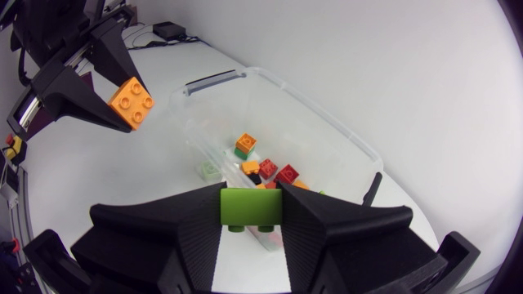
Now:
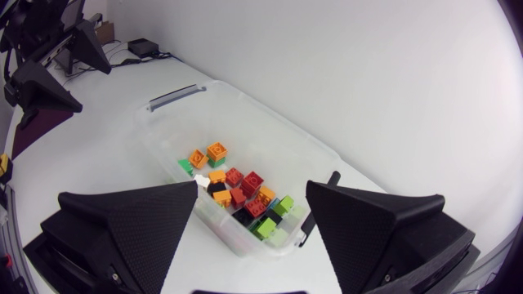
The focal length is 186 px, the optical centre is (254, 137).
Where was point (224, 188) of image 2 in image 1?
[259, 180]
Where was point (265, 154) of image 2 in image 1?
[303, 148]
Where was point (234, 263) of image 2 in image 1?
[263, 258]
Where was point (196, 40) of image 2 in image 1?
[227, 25]
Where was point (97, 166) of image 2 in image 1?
[120, 150]
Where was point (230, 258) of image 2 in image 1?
[259, 252]
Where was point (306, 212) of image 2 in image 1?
hidden
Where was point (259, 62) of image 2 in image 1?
[294, 51]
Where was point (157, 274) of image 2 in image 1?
on the gripper
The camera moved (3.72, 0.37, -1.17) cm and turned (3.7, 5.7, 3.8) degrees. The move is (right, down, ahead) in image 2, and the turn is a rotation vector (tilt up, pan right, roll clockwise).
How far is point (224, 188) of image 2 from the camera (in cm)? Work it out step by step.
Match in image 1: (259, 180)
Lens distortion: small
Corrected for the turn = (259, 180) rotated by (-3.7, -5.7, -3.8) degrees = (244, 193)
Disparity in x = 244 - 224 = 20 px
Pixels from centre = 244 - 254 = -10 px
Depth = (focal length * move right - pixels from centre * move ahead) / disparity = (186 * 3.72 - (-10) * (-1.17)) / 20 = (691.92 - 11.7) / 20 = 680.22 / 20 = 34.0 cm
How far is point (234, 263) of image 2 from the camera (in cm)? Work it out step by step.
Match in image 1: (263, 258)
Lens distortion: too large to triangulate
Depth ~ 26.8 cm
